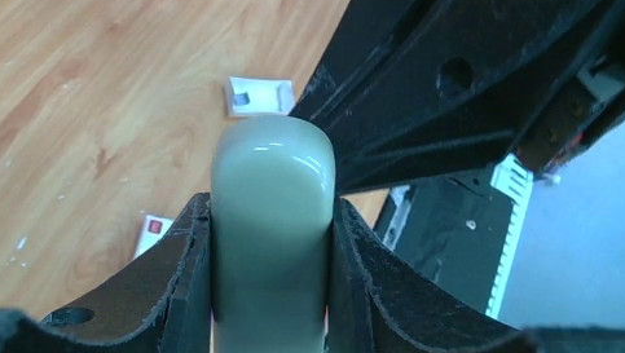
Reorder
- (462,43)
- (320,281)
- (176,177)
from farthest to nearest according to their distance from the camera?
(176,177)
(462,43)
(320,281)

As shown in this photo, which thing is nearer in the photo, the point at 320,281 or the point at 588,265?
the point at 320,281

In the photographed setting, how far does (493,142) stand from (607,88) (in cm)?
3.8

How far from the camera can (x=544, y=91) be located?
134mm

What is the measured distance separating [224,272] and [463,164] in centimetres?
10.5

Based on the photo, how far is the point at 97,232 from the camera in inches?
14.52

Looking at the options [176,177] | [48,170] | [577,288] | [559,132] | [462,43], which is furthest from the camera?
[577,288]

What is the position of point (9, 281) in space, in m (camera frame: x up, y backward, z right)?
(-0.065, -0.337, -0.187)

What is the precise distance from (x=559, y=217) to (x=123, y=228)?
411 mm

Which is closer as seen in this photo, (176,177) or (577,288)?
(176,177)

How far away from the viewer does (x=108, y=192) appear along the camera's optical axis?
38.0 cm

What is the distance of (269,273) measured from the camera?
0.310 ft

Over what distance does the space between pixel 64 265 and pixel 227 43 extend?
219 mm

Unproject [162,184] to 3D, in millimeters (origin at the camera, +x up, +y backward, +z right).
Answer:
(-5, -399, -109)

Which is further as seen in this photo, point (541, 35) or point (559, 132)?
point (559, 132)

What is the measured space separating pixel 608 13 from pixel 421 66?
38 mm

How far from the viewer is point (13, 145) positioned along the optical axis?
361 mm

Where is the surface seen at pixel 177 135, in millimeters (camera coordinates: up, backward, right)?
(31, -415, -102)

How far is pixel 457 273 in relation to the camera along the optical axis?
1.572ft

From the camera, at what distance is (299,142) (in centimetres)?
12.0

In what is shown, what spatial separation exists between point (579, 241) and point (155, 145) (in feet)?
1.355

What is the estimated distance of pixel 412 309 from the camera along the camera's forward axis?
0.263ft

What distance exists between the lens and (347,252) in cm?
10.6
